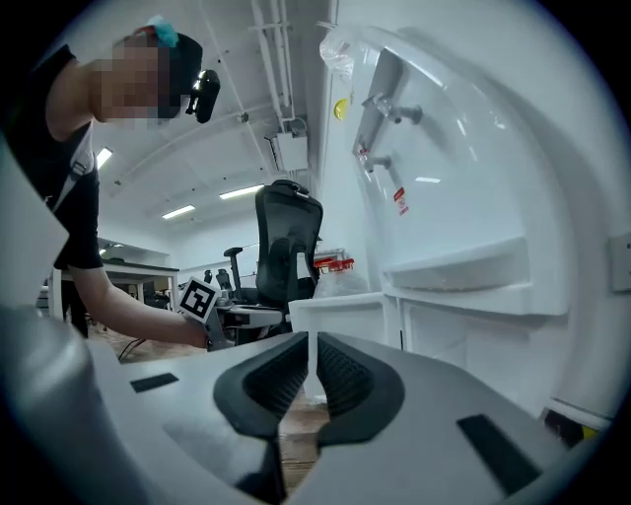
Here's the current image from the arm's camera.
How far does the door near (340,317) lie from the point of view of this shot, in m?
0.381 m

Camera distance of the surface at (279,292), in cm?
76.5 cm

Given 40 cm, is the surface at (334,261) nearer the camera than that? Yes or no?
No

